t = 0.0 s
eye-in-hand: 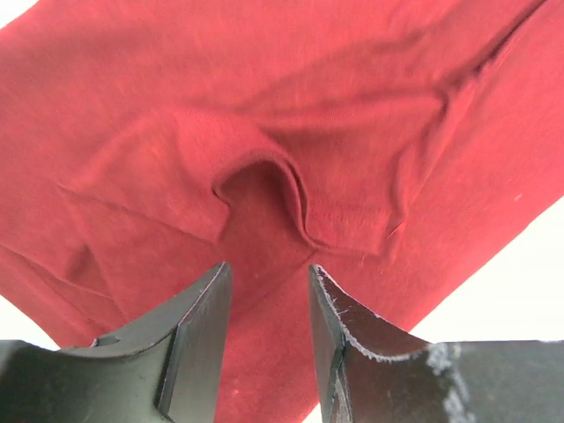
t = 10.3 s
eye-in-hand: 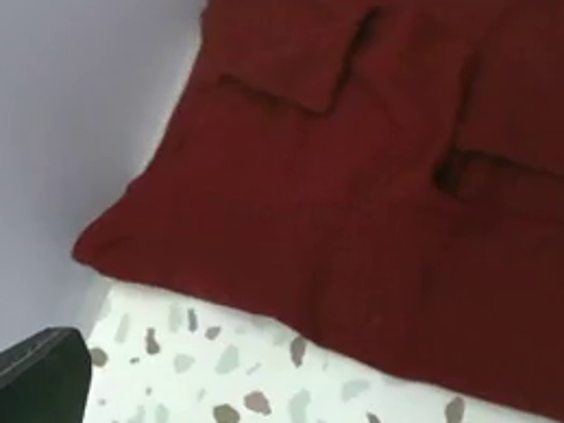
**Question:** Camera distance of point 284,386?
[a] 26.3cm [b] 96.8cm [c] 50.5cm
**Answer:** c

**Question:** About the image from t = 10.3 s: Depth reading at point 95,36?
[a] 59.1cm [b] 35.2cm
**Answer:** a

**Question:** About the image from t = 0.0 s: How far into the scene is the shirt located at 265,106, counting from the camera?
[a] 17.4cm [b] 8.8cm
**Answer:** a

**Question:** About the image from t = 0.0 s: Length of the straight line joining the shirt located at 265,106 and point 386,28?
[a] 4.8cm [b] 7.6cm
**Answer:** b

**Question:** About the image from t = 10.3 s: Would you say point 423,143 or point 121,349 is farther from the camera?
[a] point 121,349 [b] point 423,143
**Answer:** a

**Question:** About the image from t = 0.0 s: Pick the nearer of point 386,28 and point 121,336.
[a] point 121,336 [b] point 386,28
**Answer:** a

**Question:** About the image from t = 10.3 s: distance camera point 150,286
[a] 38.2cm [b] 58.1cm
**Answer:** b

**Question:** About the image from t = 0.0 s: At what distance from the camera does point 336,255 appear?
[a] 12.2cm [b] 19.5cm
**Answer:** b

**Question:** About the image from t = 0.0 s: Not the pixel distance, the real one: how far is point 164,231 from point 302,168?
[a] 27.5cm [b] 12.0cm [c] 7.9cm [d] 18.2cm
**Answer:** c

